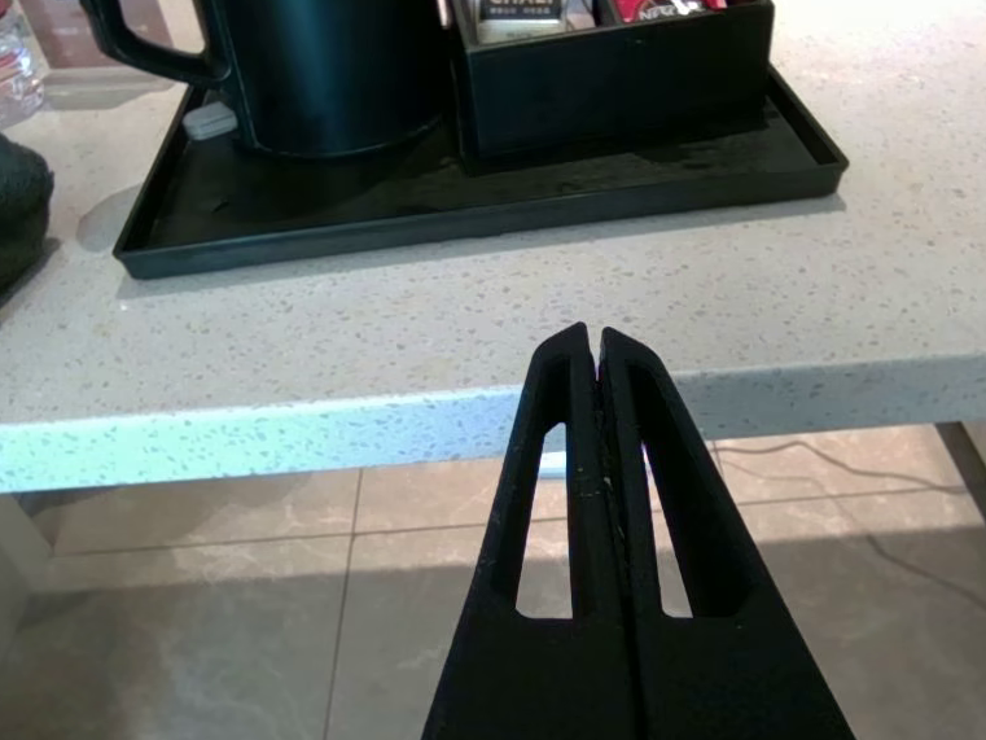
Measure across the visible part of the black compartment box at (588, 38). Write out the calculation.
Real span ~ 17.1 cm
Endpoints: (453, 43), (771, 32)
Span in the image = sqrt((771 - 453)**2 + (43 - 32)**2) = 318 px
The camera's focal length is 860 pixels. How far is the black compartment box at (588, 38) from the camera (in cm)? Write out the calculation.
Depth = focal length * real span / span in the image = 860 * 17.1 / 318 = 46.2 cm
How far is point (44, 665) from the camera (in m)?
1.30
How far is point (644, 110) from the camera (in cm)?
47.7
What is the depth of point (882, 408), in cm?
35.0
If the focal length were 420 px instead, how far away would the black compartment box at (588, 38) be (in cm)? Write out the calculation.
Depth = focal length * real span / span in the image = 420 * 17.1 / 318 = 22.6 cm
